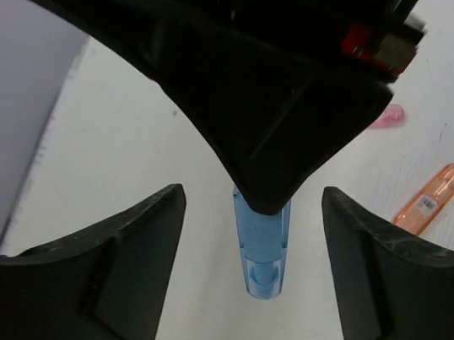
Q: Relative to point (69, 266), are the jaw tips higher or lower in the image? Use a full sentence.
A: The jaw tips are higher in the image.
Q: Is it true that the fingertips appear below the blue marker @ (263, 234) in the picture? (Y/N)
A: N.
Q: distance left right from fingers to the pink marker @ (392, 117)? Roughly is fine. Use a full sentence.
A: The sideways correction needed to align the end effector with the pink marker @ (392, 117) is 14 centimeters to the right.
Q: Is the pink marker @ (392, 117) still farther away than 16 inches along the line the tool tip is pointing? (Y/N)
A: N.
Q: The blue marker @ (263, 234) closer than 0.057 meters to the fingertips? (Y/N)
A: Y.
